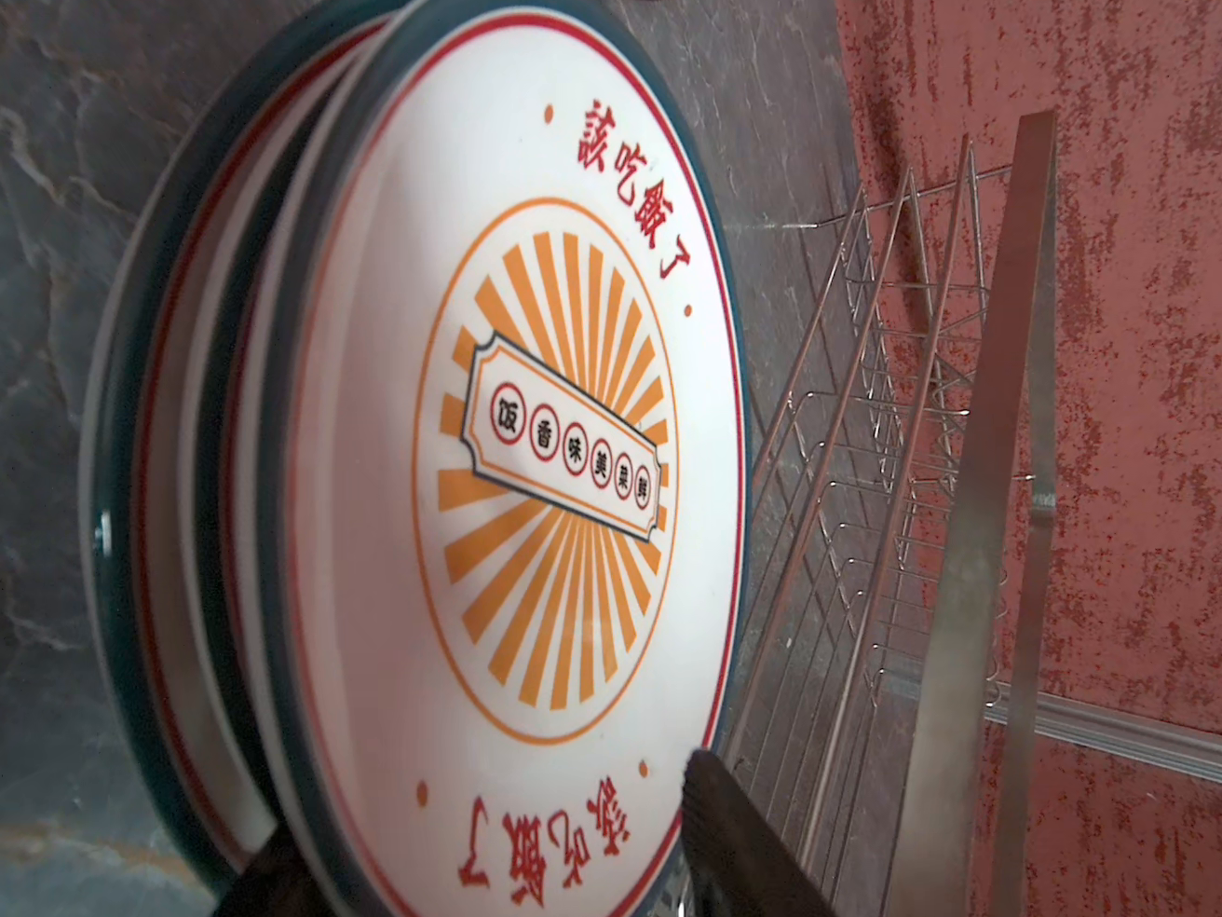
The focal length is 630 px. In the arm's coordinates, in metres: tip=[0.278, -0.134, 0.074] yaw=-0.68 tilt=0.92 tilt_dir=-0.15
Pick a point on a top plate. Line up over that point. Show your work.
Top plate: at (534, 454)
Where the gripper would land: (457, 762)
Gap right in the image ≈ 0.037 m
Gap up in the image ≈ 0.043 m
Image right, in the arm's axes = (cos(yaw), sin(yaw)) = (cos(-0.68), sin(-0.68)) = (0.778, -0.629)
Image up, in the arm's axes = (-sin(yaw), cos(yaw)) = (0.629, 0.778)
Move = gap right × image right + gap up × image up = 0.037 × (0.778, -0.629) + 0.043 × (0.629, 0.778) = (0.056, 0.010) m
Goal = tip + move = (0.278, -0.134) + (0.056, 0.010) = (0.334, -0.124) m
Length of the move = √(0.056² + 0.010²) = 0.057 m
Lined up before the move (within 0.02 m)? 0.057 ≥ 0.02, so no
